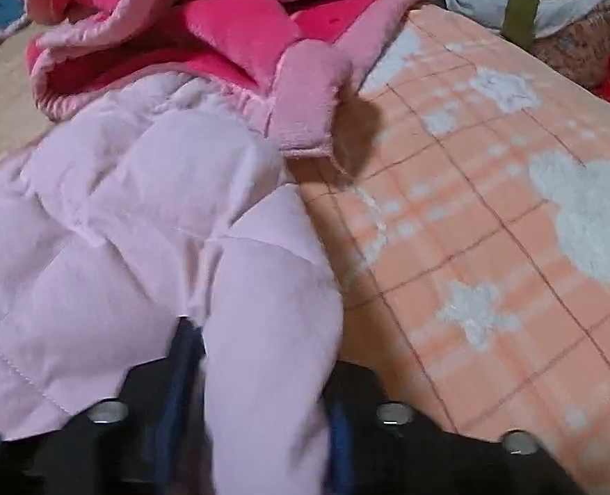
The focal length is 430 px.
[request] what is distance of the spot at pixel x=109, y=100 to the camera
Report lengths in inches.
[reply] Roughly 7.6 in from the viewpoint.
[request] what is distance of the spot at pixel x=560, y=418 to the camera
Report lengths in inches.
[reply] Roughly 5.9 in from the viewpoint.
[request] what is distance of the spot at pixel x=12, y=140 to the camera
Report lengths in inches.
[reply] Roughly 15.3 in from the viewpoint.
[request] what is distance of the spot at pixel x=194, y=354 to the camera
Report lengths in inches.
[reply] Roughly 3.9 in from the viewpoint.
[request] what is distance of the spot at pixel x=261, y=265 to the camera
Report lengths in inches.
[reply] Roughly 4.5 in from the viewpoint.
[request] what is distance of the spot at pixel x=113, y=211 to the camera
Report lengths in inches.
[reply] Roughly 5.4 in from the viewpoint.
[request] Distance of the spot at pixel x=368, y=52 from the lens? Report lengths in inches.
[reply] That's 13.5 in.
